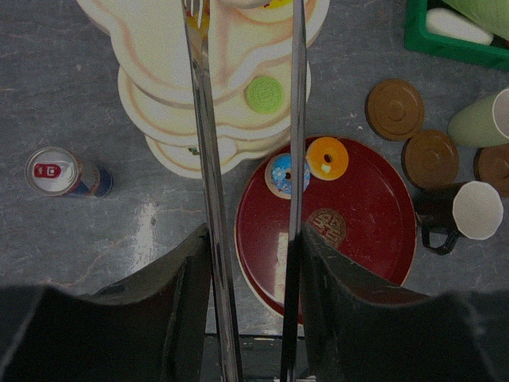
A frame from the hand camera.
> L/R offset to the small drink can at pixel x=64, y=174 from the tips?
For the small drink can at pixel x=64, y=174: 0.202m left.
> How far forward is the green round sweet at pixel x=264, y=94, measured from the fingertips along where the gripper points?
It's 0.237m.
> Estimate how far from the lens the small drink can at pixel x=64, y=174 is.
Depth: 0.323m.
